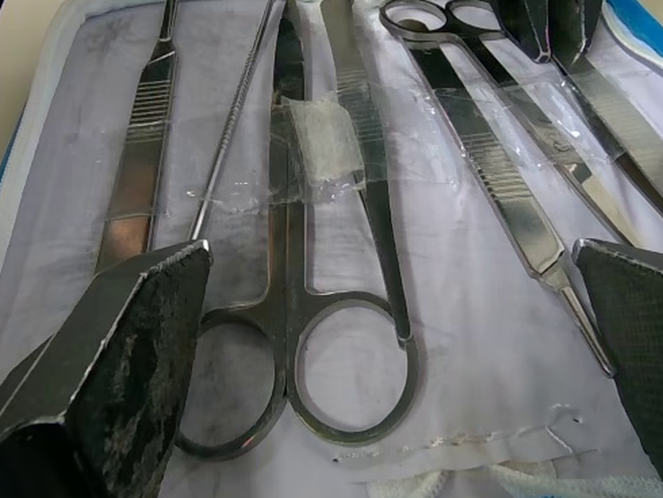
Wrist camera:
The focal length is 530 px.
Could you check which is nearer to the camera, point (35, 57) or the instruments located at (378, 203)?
the instruments located at (378, 203)
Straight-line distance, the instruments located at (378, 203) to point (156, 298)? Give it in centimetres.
4.9 cm
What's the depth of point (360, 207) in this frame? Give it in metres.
0.111 m
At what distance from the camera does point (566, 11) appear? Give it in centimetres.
13.4 cm
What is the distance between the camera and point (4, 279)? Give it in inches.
3.9 in
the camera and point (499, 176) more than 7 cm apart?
yep
